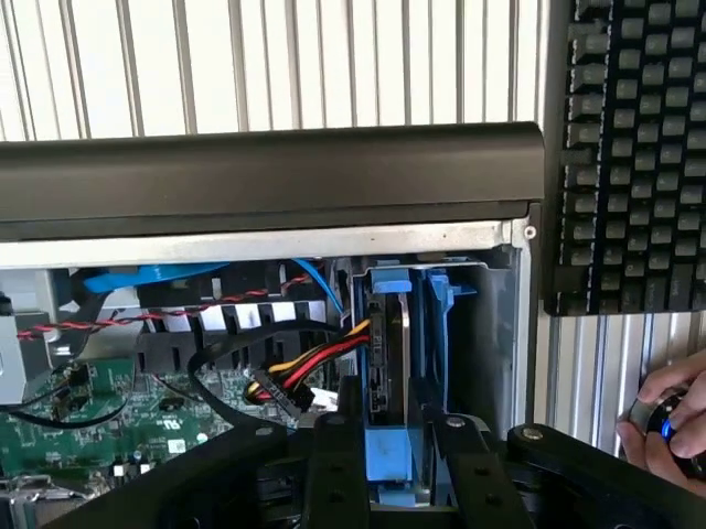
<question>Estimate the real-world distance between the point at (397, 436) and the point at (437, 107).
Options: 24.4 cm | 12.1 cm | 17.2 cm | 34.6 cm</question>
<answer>24.4 cm</answer>
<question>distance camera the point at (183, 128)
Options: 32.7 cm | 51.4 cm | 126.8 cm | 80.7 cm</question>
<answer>32.7 cm</answer>
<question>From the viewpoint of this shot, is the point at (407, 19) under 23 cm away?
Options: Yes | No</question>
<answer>No</answer>
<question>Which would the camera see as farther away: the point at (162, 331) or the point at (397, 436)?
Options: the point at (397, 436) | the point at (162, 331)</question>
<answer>the point at (162, 331)</answer>
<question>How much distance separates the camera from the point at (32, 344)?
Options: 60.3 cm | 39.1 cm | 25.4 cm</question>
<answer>25.4 cm</answer>
